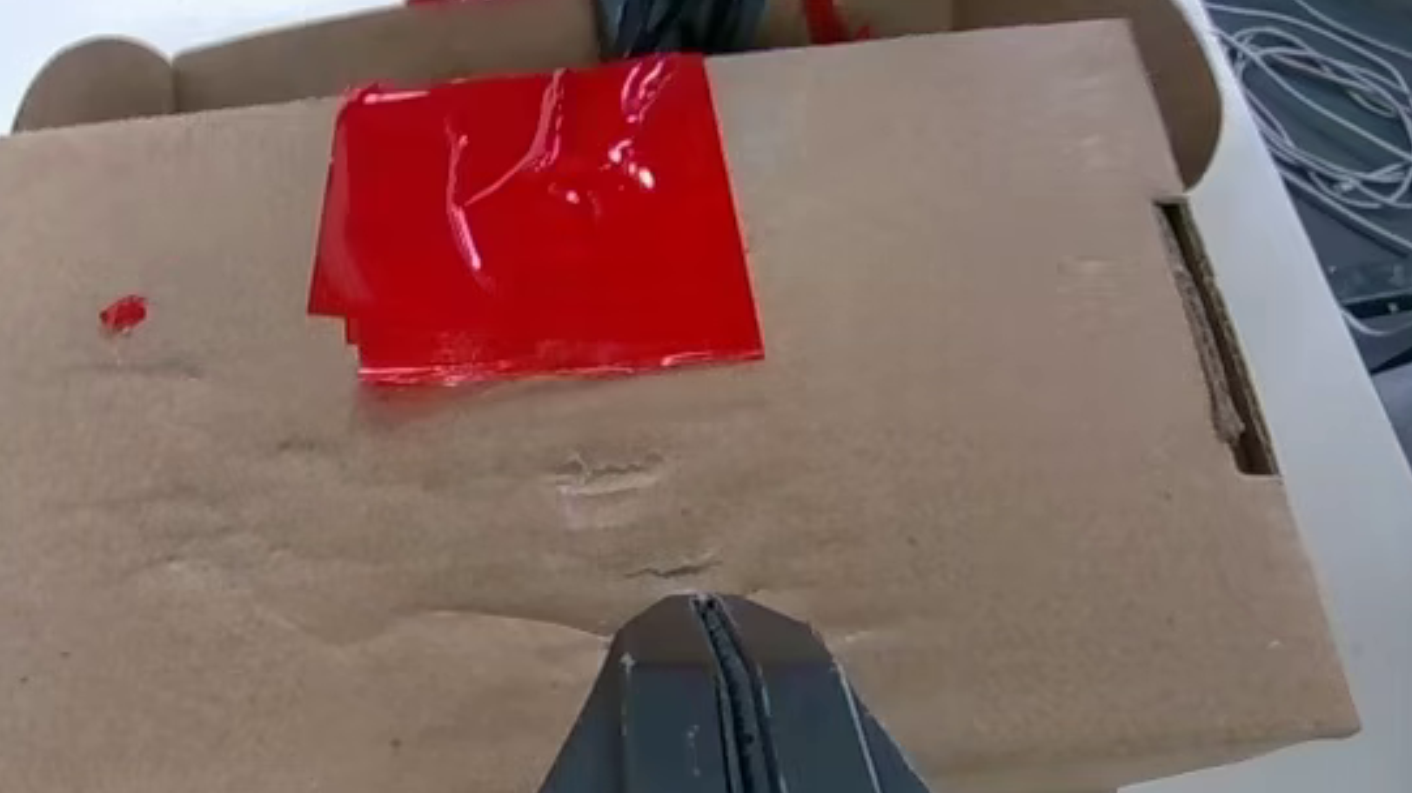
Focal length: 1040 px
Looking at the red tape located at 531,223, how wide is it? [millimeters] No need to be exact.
The true width of the red tape located at 531,223 is 49 mm.
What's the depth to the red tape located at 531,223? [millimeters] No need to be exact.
The range from the camera to the red tape located at 531,223 is 120 mm.
